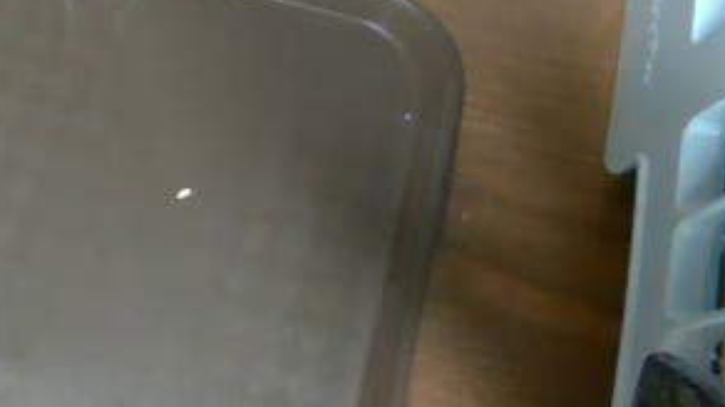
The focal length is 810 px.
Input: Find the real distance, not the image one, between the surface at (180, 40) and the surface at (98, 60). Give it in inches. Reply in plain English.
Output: The surface at (180, 40) and the surface at (98, 60) sit about 1.5 inches from each other.
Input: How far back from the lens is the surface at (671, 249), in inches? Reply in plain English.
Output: The photo places the surface at (671, 249) at a depth of 12.0 inches.
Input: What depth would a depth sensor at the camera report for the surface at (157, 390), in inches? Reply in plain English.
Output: The surface at (157, 390) lies at roughly 11.9 inches from the camera.
